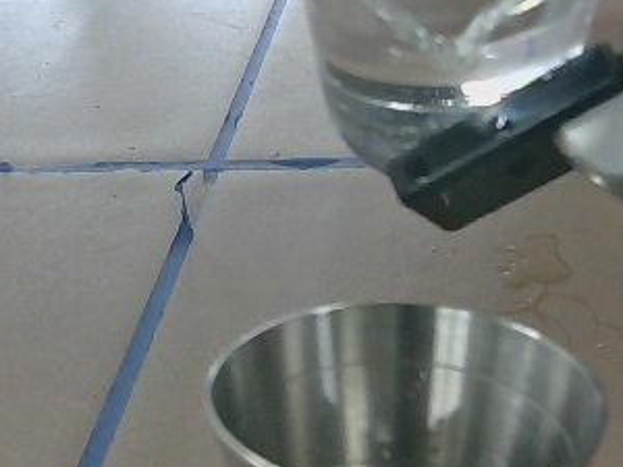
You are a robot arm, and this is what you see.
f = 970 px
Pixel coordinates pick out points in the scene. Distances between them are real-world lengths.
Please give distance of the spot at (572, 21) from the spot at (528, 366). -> approx. 0.098 m
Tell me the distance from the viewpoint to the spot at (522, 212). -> approx. 0.511 m
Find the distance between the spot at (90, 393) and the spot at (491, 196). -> approx. 0.314 m
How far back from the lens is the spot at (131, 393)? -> approx. 0.429 m
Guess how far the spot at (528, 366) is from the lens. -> approx. 0.215 m
